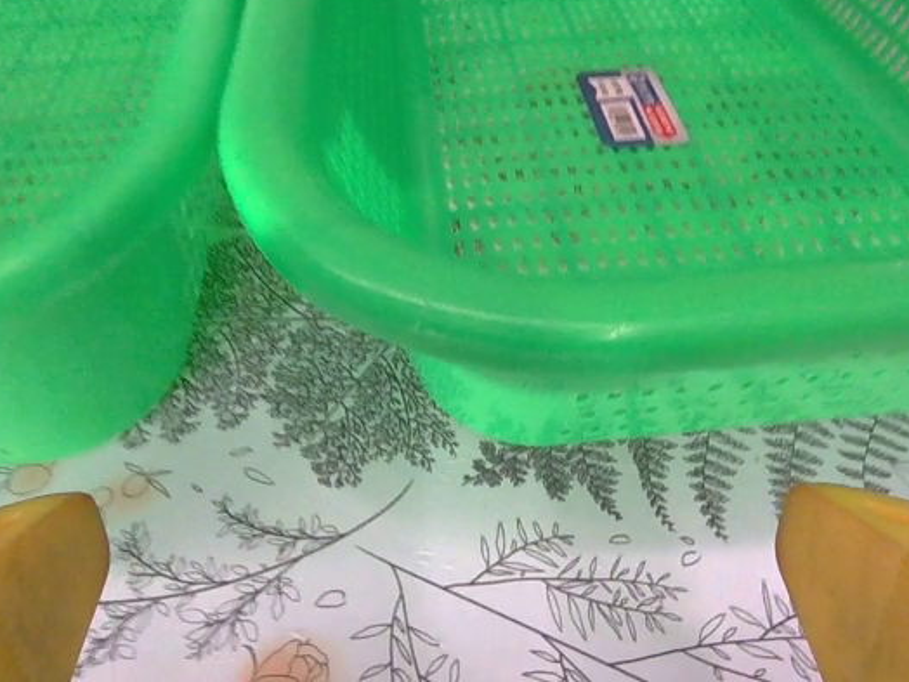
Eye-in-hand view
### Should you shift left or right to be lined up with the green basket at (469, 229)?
Right

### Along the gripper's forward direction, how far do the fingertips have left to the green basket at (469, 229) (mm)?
151 mm

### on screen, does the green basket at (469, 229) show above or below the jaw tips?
Above

